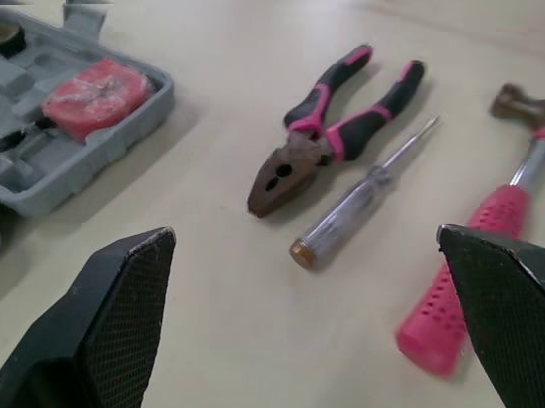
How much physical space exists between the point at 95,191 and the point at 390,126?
6.63 inches

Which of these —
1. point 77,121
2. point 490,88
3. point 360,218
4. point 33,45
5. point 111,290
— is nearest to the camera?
point 111,290

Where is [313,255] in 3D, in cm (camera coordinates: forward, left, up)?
(17.5, -1.8, -2.3)

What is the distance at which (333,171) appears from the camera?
0.210m

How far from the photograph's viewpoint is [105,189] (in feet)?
0.682

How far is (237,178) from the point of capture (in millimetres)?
209

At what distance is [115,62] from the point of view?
0.250 meters

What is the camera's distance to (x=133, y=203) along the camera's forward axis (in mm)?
202

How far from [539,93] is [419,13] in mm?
115

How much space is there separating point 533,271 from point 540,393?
2.0 centimetres

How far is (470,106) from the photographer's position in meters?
0.234

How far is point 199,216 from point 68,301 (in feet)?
0.436

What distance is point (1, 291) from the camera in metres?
0.173

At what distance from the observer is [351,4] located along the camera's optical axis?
31.8cm

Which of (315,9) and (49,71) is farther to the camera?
(315,9)

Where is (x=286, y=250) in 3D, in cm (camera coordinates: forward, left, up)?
(18.3, -0.6, -2.2)

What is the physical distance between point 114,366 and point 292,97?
0.209 metres

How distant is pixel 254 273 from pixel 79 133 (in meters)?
0.131

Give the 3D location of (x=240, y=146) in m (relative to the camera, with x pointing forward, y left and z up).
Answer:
(0.223, 0.018, 0.033)

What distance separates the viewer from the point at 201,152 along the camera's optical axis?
22.2 centimetres

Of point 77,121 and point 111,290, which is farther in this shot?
point 77,121

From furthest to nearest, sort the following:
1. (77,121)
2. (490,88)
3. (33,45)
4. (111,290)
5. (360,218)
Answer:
(33,45), (490,88), (77,121), (360,218), (111,290)

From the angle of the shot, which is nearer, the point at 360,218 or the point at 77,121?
the point at 360,218
